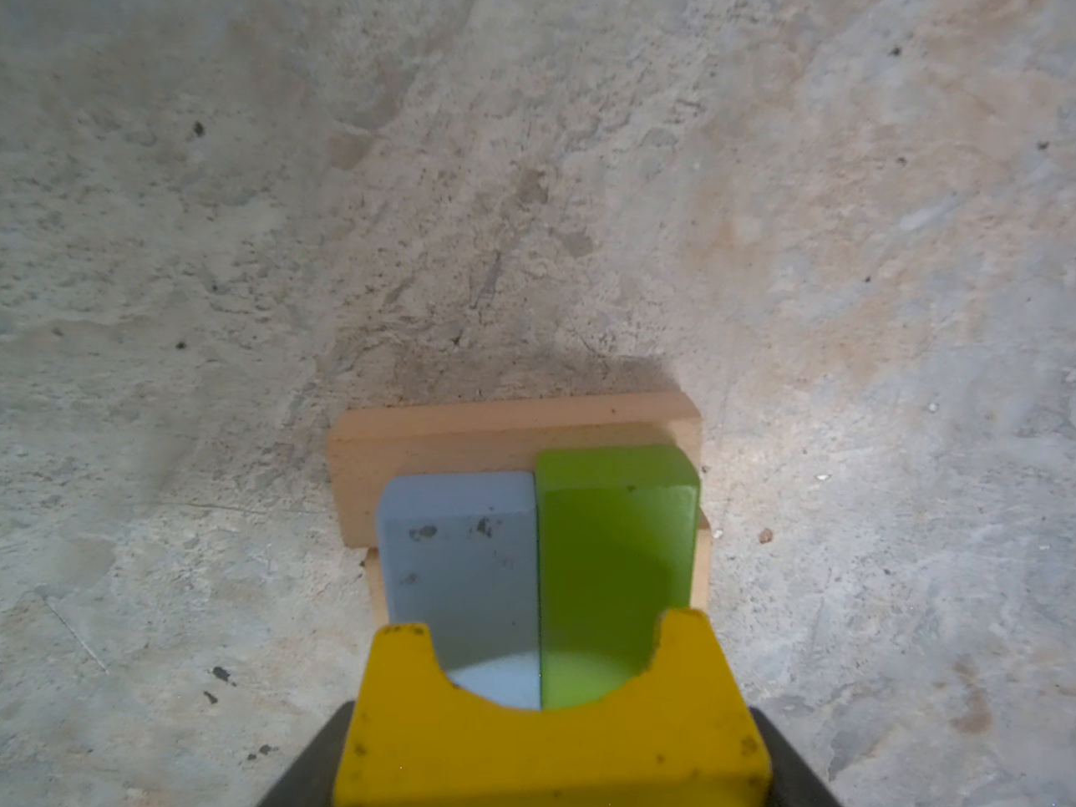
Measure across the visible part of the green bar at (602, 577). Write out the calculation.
Physical size ≈ 2.8 cm
Opposite edges: (540, 579), (691, 575)
Size in the image = √((691 − 540)² + (579 − 575)²) = 151 px
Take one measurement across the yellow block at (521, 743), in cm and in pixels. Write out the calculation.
Physical size ≈ 5.8 cm
Opposite edges: (346, 743), (762, 743)
Size in the image = 762 − 346 = 416 px
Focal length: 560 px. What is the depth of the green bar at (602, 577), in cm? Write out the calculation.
Distance = focal length × physical size ÷ size in the image = 560 × 2.8 ÷ 151 = 10.4 cm
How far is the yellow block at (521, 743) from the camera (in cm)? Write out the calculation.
Distance = focal length × physical size ÷ size in the image = 560 × 5.8 ÷ 416 = 7.8 cm
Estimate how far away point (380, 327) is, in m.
0.12
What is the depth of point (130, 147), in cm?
10.3
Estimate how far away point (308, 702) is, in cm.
15.0
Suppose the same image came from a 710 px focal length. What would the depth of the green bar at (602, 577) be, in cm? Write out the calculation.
Distance = focal length × physical size ÷ size in the image = 710 × 2.8 ÷ 151 = 13.2 cm
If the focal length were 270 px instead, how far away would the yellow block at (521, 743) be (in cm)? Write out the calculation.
Distance = focal length × physical size ÷ size in the image = 270 × 5.8 ÷ 416 = 3.8 cm
